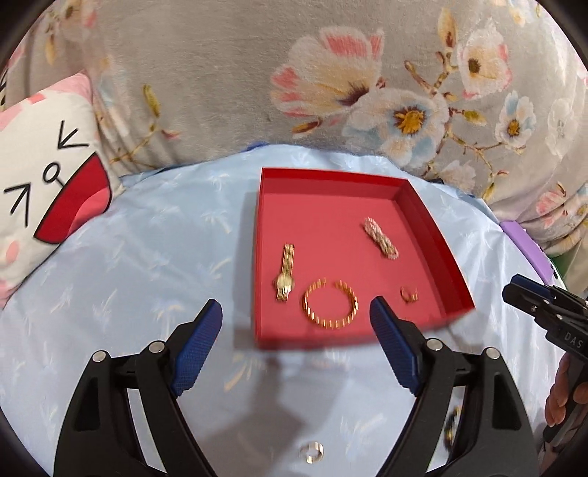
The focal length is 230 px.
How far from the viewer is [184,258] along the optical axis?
0.854 ft

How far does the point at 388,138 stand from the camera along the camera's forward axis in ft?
1.25

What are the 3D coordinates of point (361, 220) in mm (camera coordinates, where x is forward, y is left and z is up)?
(331, -102, 27)

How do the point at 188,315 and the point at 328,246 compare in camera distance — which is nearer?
the point at 188,315

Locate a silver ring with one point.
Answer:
(311, 451)

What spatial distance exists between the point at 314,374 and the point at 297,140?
377 millimetres

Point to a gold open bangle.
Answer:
(330, 309)

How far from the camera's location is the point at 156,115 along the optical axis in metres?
0.31

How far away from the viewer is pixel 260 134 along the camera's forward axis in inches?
15.13

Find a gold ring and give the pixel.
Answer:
(408, 295)

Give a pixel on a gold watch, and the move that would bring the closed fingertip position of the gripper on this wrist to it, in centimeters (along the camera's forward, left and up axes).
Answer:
(286, 273), offset (12.2, 0.9, -0.4)

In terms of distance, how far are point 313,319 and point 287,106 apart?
332mm

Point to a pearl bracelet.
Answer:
(380, 237)

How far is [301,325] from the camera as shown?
218mm

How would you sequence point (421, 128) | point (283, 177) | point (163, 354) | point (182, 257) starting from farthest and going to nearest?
point (421, 128) → point (283, 177) → point (182, 257) → point (163, 354)

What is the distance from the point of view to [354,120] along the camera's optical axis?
361 millimetres

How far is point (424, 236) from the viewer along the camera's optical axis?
297 mm

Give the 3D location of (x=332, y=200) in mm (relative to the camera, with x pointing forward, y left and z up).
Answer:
(354, -62, 60)

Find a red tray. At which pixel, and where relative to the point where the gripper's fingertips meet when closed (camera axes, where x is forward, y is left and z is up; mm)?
(434, 235), offset (145, -198, 38)

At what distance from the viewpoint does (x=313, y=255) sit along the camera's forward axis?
28.0cm

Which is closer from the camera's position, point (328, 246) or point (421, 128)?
point (328, 246)

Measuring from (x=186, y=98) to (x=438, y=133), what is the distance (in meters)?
0.49

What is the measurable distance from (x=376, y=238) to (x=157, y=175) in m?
0.40
